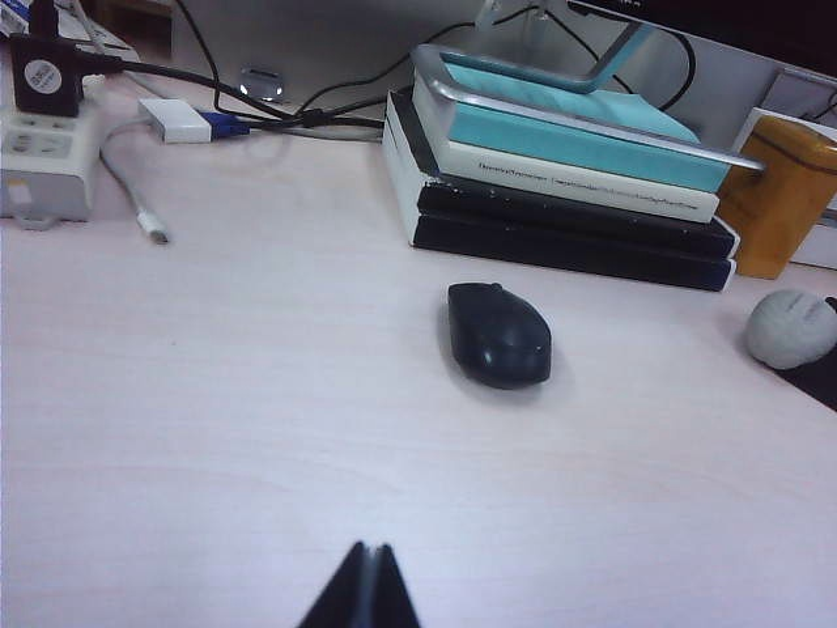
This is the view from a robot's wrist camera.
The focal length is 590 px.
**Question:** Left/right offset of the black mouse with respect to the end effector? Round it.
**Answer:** 2 inches to the right

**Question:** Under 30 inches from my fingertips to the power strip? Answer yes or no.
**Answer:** yes

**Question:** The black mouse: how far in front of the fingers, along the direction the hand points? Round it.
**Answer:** 9 inches

